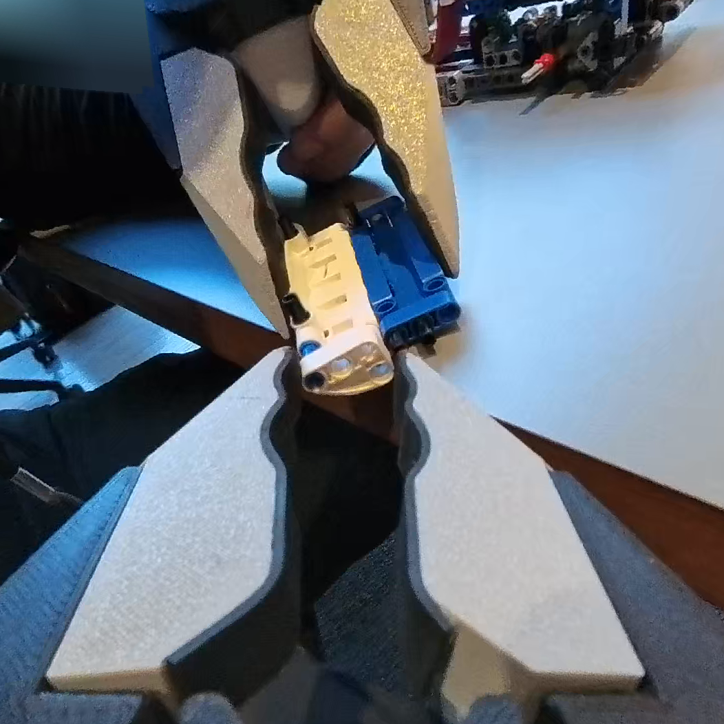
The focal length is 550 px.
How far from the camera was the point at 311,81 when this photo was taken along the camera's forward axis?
22.0cm

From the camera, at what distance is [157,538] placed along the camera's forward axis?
7.8 centimetres

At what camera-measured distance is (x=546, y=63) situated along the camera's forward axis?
292 millimetres

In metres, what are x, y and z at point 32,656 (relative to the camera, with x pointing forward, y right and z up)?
(0.061, -0.039, -0.035)

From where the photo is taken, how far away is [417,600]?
70 millimetres

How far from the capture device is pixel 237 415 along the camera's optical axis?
0.349 feet

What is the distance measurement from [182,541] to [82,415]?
0.329 m

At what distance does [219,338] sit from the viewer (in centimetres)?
23.5

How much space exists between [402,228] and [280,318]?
0.059 metres

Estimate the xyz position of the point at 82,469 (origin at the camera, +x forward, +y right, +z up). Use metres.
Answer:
(0.315, -0.165, -0.064)

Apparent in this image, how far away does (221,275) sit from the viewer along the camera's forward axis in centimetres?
24.4

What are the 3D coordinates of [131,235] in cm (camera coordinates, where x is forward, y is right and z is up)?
(32.6, -13.5, 7.2)

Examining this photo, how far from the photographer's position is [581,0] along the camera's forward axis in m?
0.324

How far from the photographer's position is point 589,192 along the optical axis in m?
0.211
